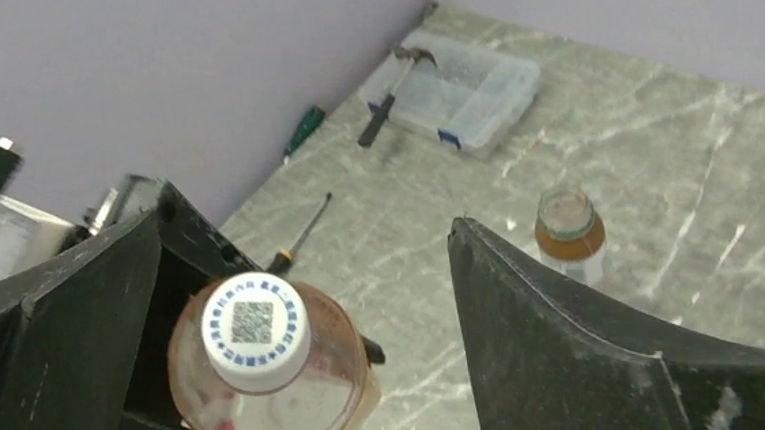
Between the hammer at (415,53) and the bottle at (571,229), what's the distance?
Answer: 394 millimeters
how wide the white cap is?
Answer: 29 millimeters
The white cap or the black-handled screwdriver at (282,260), farther from camera?
Answer: the black-handled screwdriver
